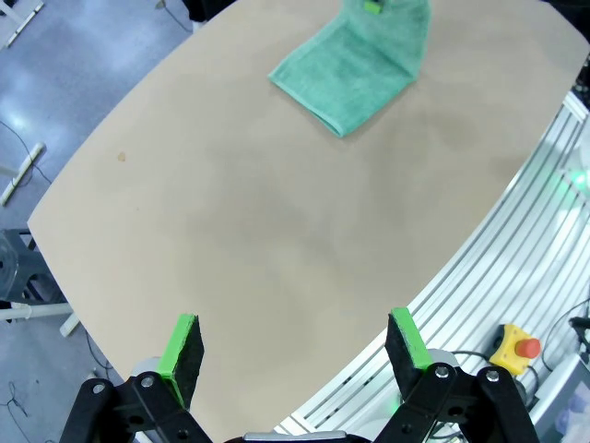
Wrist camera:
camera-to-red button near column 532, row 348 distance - 18 in.
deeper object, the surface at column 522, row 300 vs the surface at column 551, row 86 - The surface at column 522, row 300.
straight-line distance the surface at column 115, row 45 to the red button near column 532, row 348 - 91 in.
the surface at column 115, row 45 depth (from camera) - 64 in.
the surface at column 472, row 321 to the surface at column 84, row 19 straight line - 107 in.
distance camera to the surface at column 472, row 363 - 22 in.
